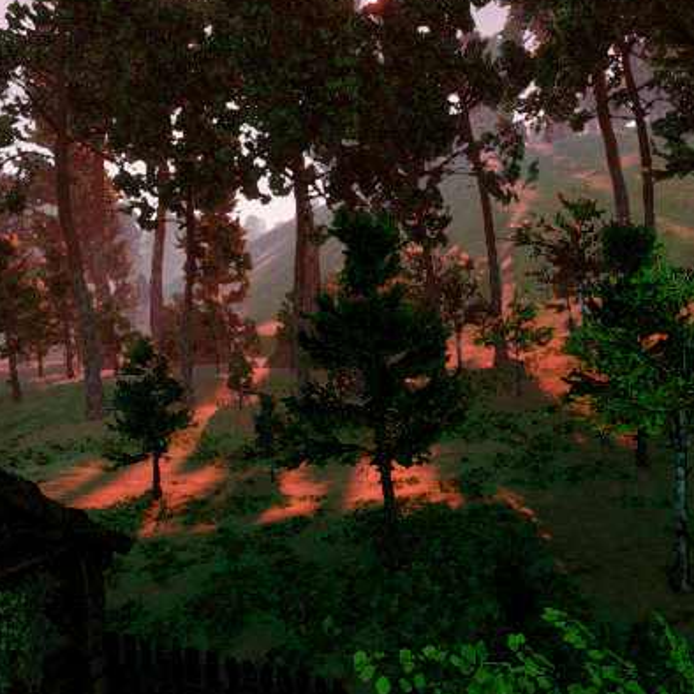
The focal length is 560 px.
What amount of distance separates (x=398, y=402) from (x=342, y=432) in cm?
1729

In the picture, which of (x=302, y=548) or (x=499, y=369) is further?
(x=499, y=369)

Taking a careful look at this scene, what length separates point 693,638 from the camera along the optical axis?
10.9 metres

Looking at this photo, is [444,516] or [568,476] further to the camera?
[568,476]

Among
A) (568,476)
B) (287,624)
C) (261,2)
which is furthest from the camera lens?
(261,2)

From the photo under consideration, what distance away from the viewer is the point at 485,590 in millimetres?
8439

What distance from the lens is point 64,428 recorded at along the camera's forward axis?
35673 mm

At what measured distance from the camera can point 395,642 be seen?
38.2 ft

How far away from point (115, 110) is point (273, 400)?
73.0 ft

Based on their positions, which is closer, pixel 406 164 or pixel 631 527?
pixel 631 527

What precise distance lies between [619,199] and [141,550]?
1402 inches

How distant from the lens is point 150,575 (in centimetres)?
1661

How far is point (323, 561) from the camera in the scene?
50.9ft

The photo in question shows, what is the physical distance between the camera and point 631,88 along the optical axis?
1240 inches

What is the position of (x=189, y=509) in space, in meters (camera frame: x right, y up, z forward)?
(-5.52, -5.82, 21.59)

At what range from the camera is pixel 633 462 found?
19.9 meters

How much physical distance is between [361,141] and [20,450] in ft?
82.3

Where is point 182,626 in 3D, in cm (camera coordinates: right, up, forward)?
(-367, -639, 1397)

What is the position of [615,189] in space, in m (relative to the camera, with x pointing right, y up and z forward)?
(19.10, 11.16, 37.35)

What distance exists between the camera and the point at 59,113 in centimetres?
3620

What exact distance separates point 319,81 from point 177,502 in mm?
22743

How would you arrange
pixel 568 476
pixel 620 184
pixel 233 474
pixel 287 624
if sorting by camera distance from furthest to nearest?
pixel 620 184, pixel 233 474, pixel 568 476, pixel 287 624

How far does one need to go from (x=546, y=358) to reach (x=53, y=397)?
33.0 metres
